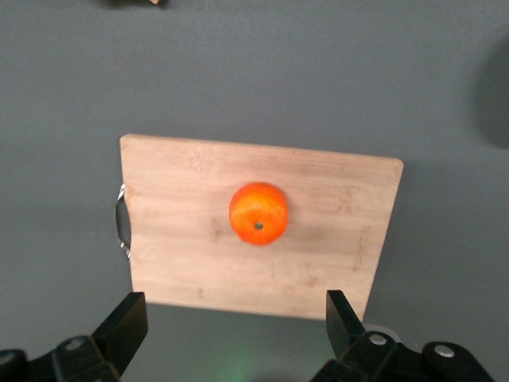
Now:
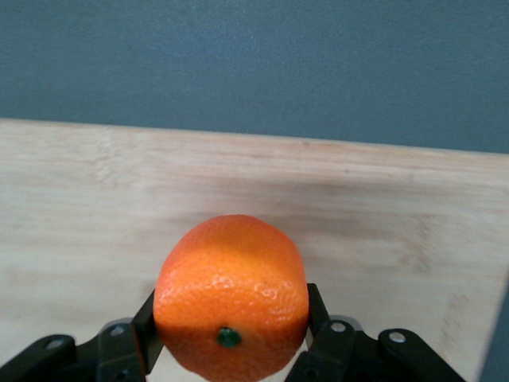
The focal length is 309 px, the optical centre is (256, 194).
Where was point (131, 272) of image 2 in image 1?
[206, 212]
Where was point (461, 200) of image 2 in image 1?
[366, 180]
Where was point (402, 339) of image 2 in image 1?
on the gripper
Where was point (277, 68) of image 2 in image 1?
[281, 115]
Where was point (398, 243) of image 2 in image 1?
[336, 199]
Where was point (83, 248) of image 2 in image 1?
[183, 200]
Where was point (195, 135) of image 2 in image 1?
[241, 147]
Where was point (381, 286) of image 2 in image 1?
[328, 220]
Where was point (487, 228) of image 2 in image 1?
[379, 193]
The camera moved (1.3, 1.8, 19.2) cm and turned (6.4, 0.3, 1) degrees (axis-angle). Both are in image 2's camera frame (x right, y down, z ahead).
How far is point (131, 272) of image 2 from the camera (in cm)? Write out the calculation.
Same point in image 1: (206, 212)
Lens distortion: small
Without the rotation = (206, 212) rotated by (-6.4, -0.3, -1) degrees = (204, 248)
Shift in x = 204 − 131 = 73 px
Pixels from centre = 204 − 256 = -52 px
Depth = (focal length × move right − pixels from centre × move ahead) / shift = (309 × 1.3 − (-52) × 19.2) / 73 = (401.7 − (-998.4)) / 73 = 1400.1 / 73 = 19.2 cm
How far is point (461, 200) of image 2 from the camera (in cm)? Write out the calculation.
Same point in image 1: (366, 180)
Lens distortion: small
Without the rotation = (366, 180) rotated by (-6.4, -0.3, -1) degrees = (364, 213)
Shift in x = 364 − 461 = -97 px
Pixels from centre = 364 − 256 = 108 px
Depth = (focal length × move right − pixels from centre × move ahead) / shift = (309 × 1.3 − 108 × 19.2) / (-97) = (401.7 − 2073.6) / (-97) = -1671.9 / (-97) = 17.2 cm
